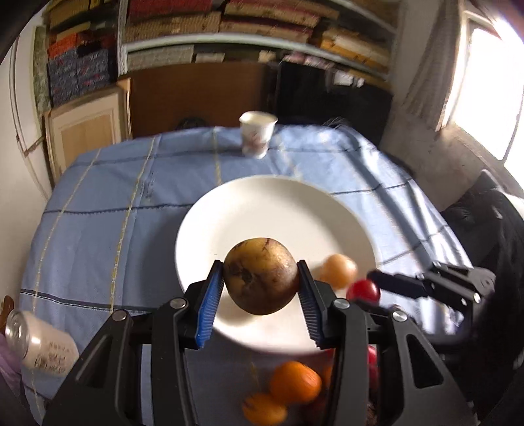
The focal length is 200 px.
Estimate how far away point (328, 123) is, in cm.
120.1
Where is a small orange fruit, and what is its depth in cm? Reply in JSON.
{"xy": [293, 383], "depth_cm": 12.2}
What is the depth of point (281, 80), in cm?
94.8
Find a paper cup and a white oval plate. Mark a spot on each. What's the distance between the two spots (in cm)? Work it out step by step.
Paper cup: pixel (257, 125), depth ≈ 36.1 cm
White oval plate: pixel (288, 210), depth ≈ 31.4 cm
Difference across the image ≈ 17.4 cm
Depth difference = 36.1 − 31.4 = 4.7 cm
Total distance = √(difference across the image² + depth difference²) = √(17.4² + 4.7²) = 18.0 cm
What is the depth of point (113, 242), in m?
0.234
